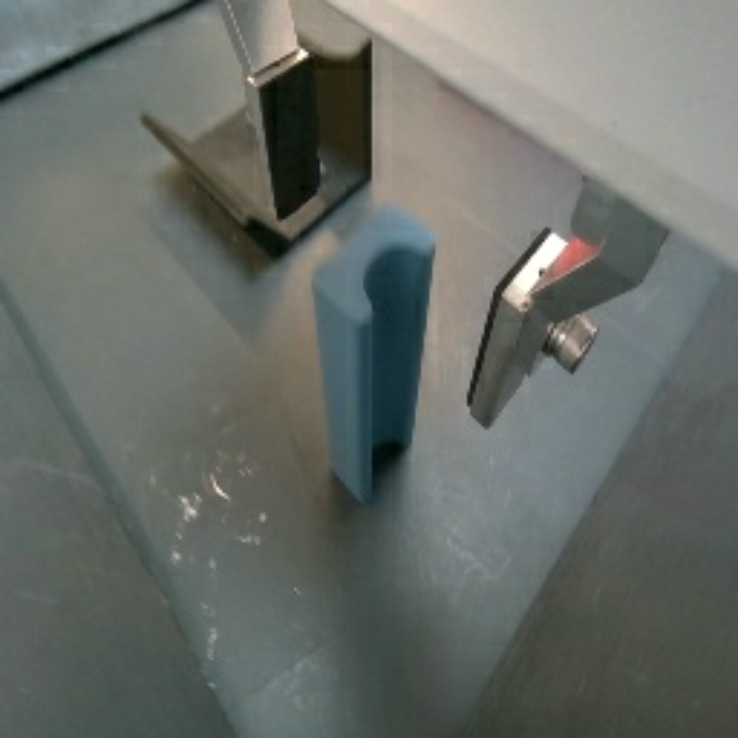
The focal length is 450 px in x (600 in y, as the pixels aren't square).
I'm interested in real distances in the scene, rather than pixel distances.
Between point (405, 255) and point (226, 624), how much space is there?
0.139 metres

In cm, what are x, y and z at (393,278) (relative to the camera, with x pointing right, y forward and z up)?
(1.2, 15.8, 2.4)

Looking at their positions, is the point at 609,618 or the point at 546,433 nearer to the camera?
the point at 609,618

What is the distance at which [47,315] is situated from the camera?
27.5cm

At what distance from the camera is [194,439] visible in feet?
0.767

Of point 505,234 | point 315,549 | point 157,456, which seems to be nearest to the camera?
point 315,549

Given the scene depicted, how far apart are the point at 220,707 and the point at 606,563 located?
0.161 metres

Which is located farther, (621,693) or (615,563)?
(615,563)

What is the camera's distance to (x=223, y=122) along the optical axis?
35.2cm

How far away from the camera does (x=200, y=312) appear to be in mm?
273

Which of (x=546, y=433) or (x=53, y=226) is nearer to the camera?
(x=546, y=433)

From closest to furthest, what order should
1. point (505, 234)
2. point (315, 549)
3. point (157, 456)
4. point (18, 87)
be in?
point (315, 549) → point (157, 456) → point (505, 234) → point (18, 87)

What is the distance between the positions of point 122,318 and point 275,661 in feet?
0.592

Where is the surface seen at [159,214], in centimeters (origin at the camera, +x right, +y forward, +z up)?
(-14.1, 31.5, 8.1)

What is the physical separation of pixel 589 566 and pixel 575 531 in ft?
0.076

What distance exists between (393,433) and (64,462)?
0.156 metres

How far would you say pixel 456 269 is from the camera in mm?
285

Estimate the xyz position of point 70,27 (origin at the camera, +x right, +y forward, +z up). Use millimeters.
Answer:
(-266, 408, 235)

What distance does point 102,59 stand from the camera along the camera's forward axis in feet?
1.370

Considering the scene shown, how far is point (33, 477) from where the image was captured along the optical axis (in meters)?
0.195

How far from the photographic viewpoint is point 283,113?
15.0 cm

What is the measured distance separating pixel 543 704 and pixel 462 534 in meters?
0.063

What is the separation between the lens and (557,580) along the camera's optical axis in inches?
7.57
